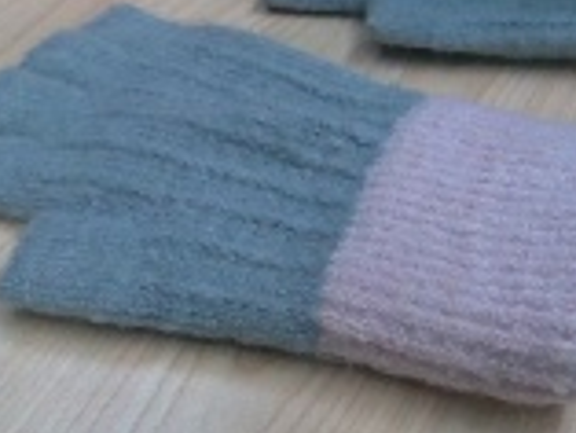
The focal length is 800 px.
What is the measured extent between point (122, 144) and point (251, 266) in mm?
50

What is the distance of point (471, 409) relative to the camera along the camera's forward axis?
152mm

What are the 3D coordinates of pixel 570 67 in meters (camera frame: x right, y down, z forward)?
(0.080, -0.043, 0.246)

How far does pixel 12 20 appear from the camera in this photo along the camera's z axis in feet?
0.829

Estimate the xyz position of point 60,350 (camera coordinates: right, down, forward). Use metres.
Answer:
(-0.046, 0.027, 0.154)

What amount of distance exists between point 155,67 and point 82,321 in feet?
0.270

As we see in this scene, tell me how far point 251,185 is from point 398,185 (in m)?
0.031

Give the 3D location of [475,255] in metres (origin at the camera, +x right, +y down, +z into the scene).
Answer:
(0.035, 0.007, 0.158)

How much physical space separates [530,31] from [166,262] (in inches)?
5.38

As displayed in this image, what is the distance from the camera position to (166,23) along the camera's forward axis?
234 millimetres

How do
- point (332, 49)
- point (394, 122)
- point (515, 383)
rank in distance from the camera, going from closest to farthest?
point (515, 383), point (394, 122), point (332, 49)

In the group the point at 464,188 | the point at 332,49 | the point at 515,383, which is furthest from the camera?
the point at 332,49

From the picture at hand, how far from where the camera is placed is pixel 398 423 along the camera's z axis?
148 millimetres

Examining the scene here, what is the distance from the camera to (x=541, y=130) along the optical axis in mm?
190

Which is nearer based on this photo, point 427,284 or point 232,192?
point 427,284

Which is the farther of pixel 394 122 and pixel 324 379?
pixel 394 122

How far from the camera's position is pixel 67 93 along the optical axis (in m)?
0.206

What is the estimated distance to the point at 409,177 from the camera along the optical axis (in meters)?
0.175

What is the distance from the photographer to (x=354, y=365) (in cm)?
15.7

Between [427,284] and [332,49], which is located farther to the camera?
[332,49]

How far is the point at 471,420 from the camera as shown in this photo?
0.494 feet

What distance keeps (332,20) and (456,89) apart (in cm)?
5.1

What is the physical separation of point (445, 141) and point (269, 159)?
0.039 m
